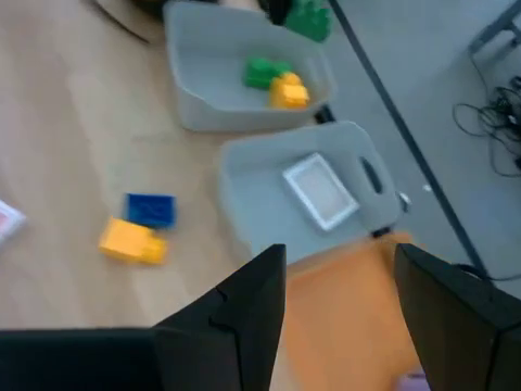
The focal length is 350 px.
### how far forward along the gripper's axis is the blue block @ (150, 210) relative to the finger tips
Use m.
0.241 m.

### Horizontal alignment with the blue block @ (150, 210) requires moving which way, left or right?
Left.

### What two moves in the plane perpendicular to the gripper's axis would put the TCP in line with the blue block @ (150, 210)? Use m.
Left 0.173 m and down 0.085 m.

